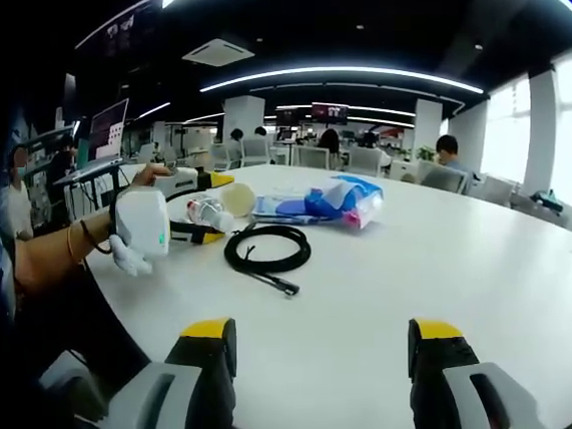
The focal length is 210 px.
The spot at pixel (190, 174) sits 27 centimetres from the camera.
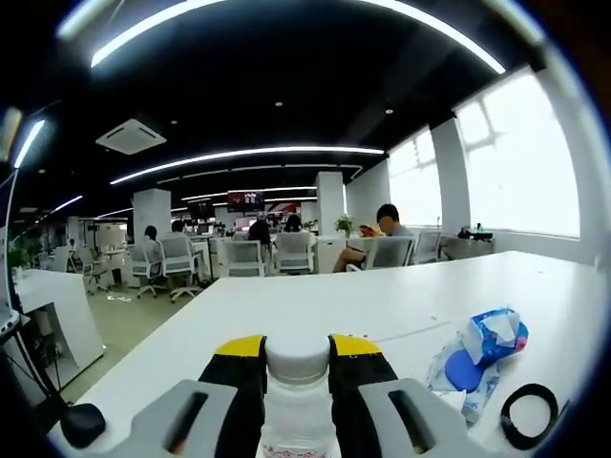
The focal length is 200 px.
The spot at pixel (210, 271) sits 337 centimetres from the camera.
